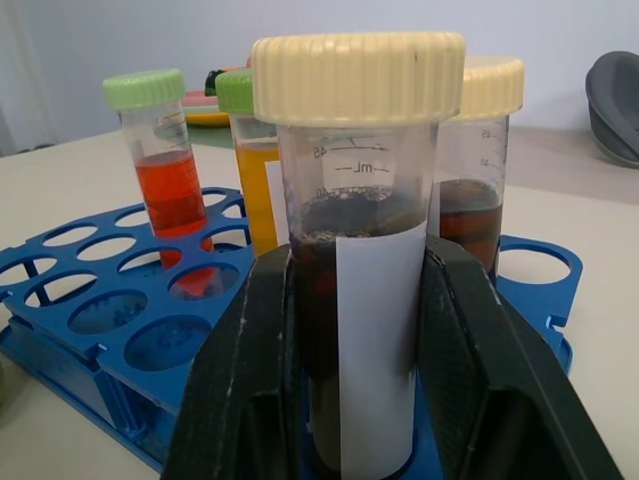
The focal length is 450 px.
Prompt: In this picture, how far from the camera is the brown tube at pixel [367, 298]?
1) 2.1cm
2) 4.0cm
3) 7.5cm
Response: 3) 7.5cm

Prompt: Is it the case that the point at [289, 90] is closer to the camera than the point at [590, 367]?
1) Yes
2) No
Response: 1) Yes

Prompt: what is distance between the point at [590, 367] and the brown tube at pixel [367, 298]
1) 13.4cm
2) 25.0cm
Response: 1) 13.4cm

